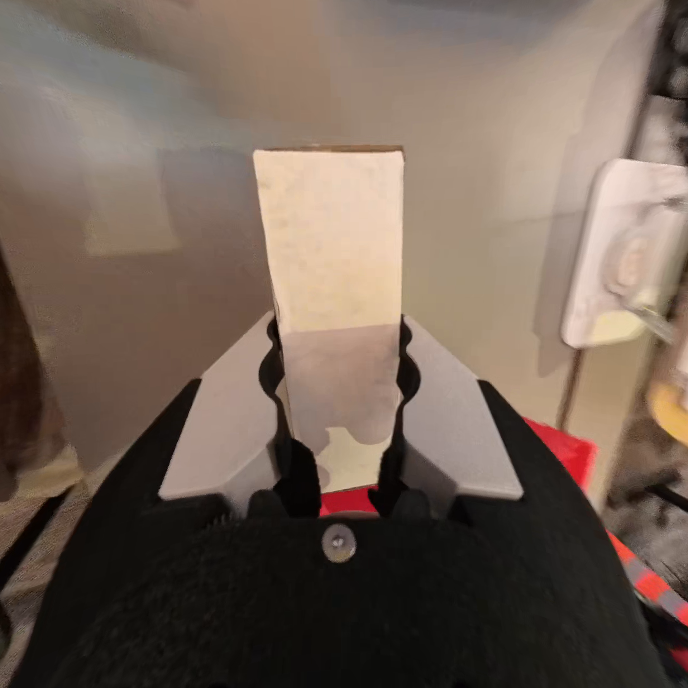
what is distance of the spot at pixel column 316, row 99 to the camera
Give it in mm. 220
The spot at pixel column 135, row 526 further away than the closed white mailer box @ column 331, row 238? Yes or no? No.
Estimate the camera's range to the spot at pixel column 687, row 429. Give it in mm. 288
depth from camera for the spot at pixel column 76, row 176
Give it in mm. 189
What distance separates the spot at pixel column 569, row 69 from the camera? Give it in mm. 280
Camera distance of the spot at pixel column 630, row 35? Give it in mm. 291
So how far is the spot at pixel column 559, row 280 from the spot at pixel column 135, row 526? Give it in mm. 447
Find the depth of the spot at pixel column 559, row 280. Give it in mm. 359
